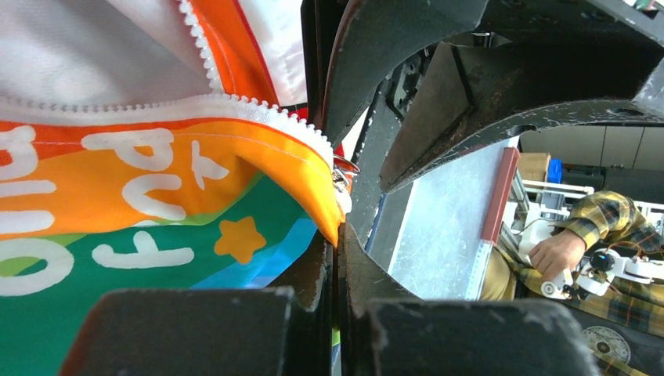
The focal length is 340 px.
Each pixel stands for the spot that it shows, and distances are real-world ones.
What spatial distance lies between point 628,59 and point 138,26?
0.573 feet

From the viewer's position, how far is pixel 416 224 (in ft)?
1.41

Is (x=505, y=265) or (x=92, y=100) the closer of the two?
(x=92, y=100)

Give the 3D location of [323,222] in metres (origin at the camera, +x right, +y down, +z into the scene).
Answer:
(-0.005, 0.012, 0.115)

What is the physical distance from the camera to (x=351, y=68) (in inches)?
3.92

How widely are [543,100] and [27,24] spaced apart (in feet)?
0.55

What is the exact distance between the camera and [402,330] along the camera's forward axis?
1.23 inches

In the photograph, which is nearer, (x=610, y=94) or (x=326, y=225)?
(x=610, y=94)

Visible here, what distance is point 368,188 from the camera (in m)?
0.34

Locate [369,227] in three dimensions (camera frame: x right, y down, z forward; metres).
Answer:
(0.033, 0.041, 0.348)

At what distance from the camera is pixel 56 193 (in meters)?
0.11

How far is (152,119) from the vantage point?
0.459ft

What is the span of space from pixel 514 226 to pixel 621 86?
87.9 centimetres

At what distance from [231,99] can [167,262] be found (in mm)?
76

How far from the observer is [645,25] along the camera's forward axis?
0.07 metres

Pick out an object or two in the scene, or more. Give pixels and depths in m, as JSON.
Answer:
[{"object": "jacket", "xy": [156, 181], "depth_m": 0.140}, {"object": "white zipper teeth", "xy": [235, 106], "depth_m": 0.113}]

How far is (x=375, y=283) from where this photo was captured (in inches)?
3.25

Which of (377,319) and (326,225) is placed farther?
(326,225)
